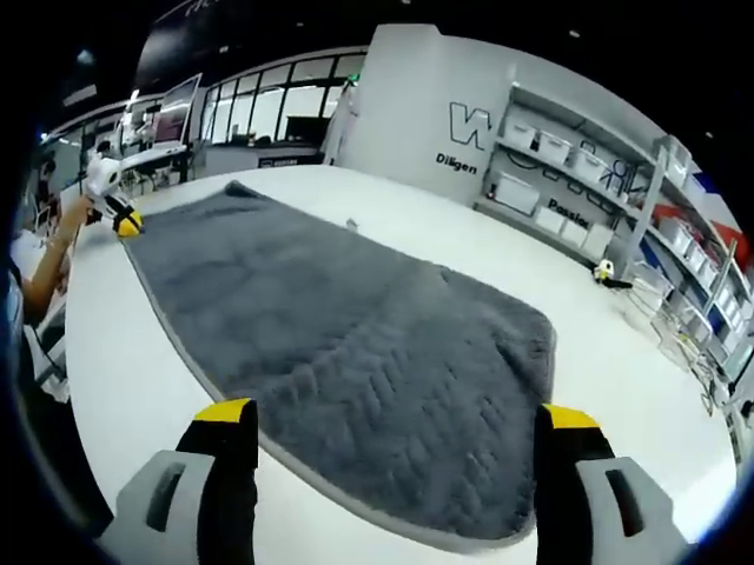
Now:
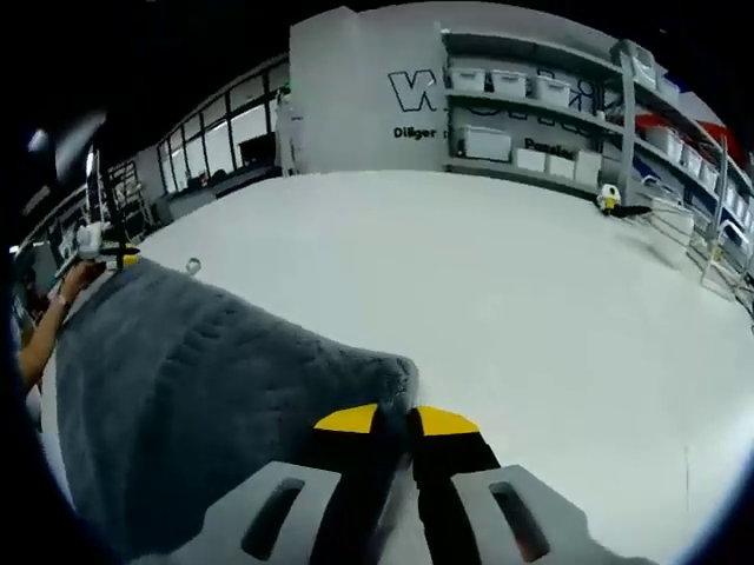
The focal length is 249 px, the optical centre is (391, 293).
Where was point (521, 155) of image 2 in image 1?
[542, 213]
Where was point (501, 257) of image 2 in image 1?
[521, 286]
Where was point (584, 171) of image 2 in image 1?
[594, 242]
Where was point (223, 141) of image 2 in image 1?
[272, 108]
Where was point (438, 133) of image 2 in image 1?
[478, 172]
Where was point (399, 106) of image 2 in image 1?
[449, 135]
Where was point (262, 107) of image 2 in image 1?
[322, 90]
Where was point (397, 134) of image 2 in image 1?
[439, 160]
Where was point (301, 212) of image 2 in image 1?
[383, 211]
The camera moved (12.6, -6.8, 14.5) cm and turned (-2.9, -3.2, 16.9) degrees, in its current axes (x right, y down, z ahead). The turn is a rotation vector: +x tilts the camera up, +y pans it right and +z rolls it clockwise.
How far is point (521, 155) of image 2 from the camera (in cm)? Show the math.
In image 1: (542, 213)
Lens distortion: too large to triangulate
Estimated depth ≈ 149.8 cm
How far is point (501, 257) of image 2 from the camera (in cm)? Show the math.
In image 1: (521, 286)
Lens distortion: too large to triangulate
Estimated depth ≈ 26.9 cm
